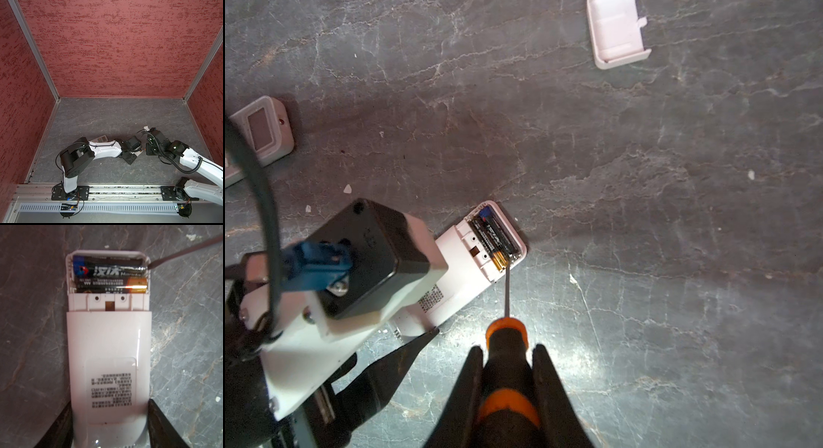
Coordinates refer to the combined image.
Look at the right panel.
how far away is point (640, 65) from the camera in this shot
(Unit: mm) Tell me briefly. Around 197 millimetres.
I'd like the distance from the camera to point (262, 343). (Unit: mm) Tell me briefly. Roughly 81 millimetres from the viewpoint.
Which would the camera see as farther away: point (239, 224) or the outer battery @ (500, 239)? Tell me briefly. Point (239, 224) sits farther back.
